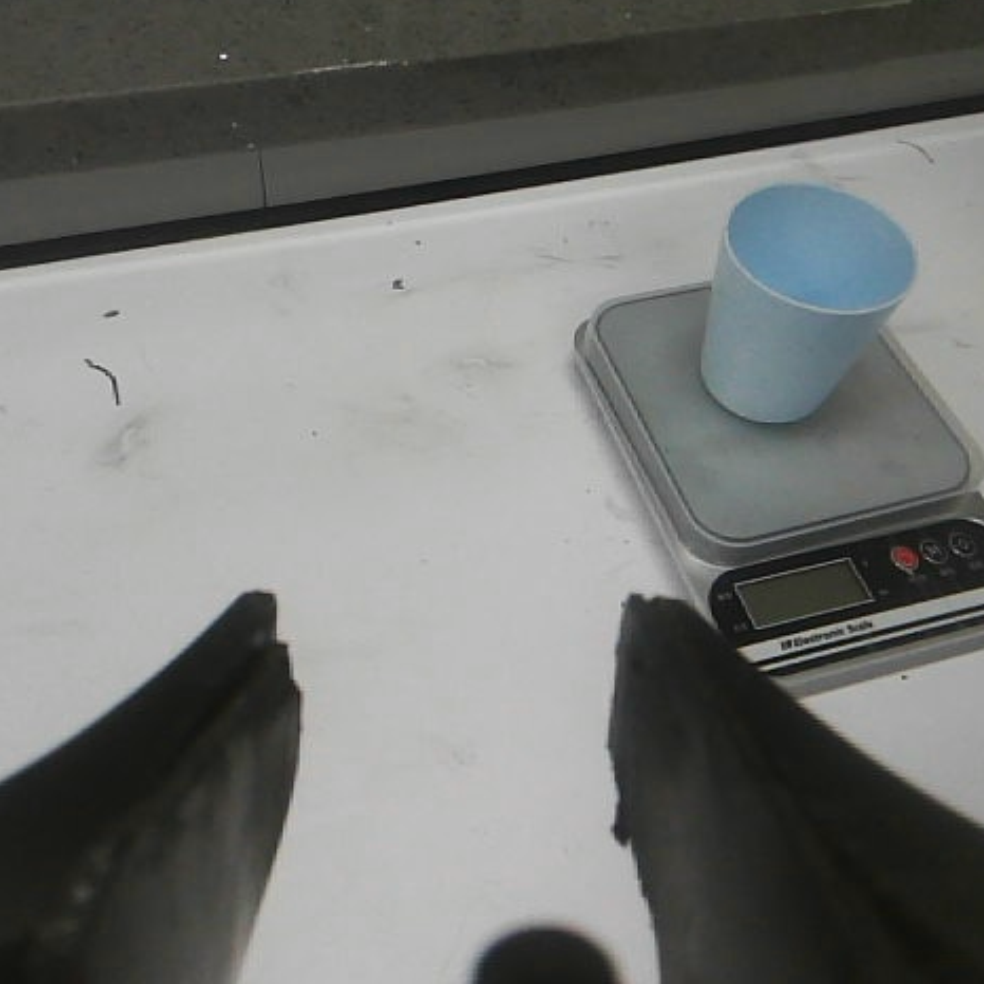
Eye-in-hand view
Scanning the photo from its left edge to its right, does the centre come before or after the cup at (816, 265)?
Options: after | before
before
Suppose another picture is butted against this photo's left edge. Is the cup at (816, 265) nearer that shared border than the opposite edge?
Options: yes | no
no
